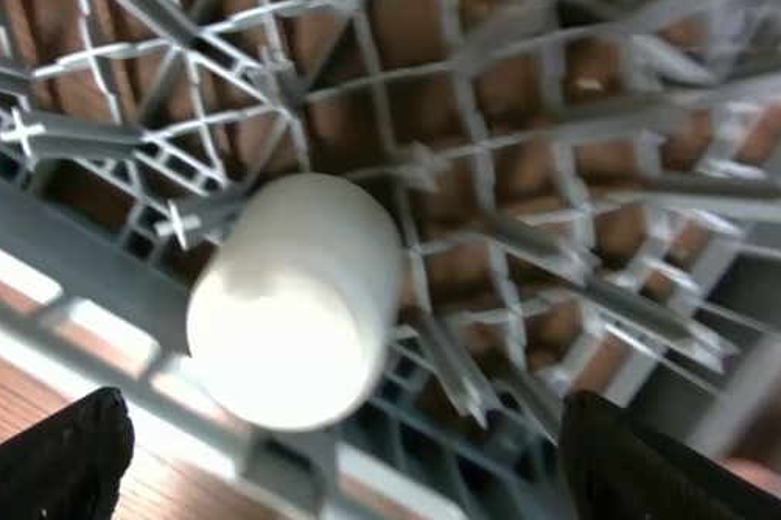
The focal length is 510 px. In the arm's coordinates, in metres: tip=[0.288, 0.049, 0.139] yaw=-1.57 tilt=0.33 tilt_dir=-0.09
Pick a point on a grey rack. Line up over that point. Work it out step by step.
Grey rack: pixel (568, 131)
Spot straight below the gripper: (329, 341)
Error right in the picture: about 0.106 m
Error up in the picture: about 0.066 m
Picture right, in the arm's axes = (cos(yaw), sin(yaw)) = (cos(-1.57), sin(-1.57)) = (0.001, -1.000)
Picture up, in the arm's axes = (-sin(yaw), cos(yaw)) = (1.000, 0.001)
Move = error right * picture right + error up * picture up = 0.106 * (0.001, -1.000) + 0.066 * (1.000, 0.001) = (0.066, -0.106) m
Goal = tip + move = (0.288, 0.049) + (0.066, -0.106) = (0.354, -0.057) m
Distance to move = sqrt(0.066^2 + (-0.106)^2) = 0.125 m
Already lined up (within 0.02 m)? 0.125 >= 0.02, so no
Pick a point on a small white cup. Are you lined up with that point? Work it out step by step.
Small white cup: pixel (296, 302)
Spot straight below the gripper: (329, 341)
Error right in the picture: about -0.009 m
Error up in the picture: about 0.011 m
Picture right, in the arm's axes = (cos(yaw), sin(yaw)) = (cos(-1.57), sin(-1.57)) = (0.001, -1.000)
Picture up, in the arm's axes = (-sin(yaw), cos(yaw)) = (1.000, 0.001)
Move = error right * picture right + error up * picture up = -0.009 * (0.001, -1.000) + 0.011 * (1.000, 0.001) = (0.011, 0.009) m
Goal = tip + move = (0.288, 0.049) + (0.011, 0.009) = (0.299, 0.058) m
Distance to move = sqrt(0.011^2 + 0.009^2) = 0.014 m
Lined up (within 0.02 m)? 0.014 < 0.02, so yes
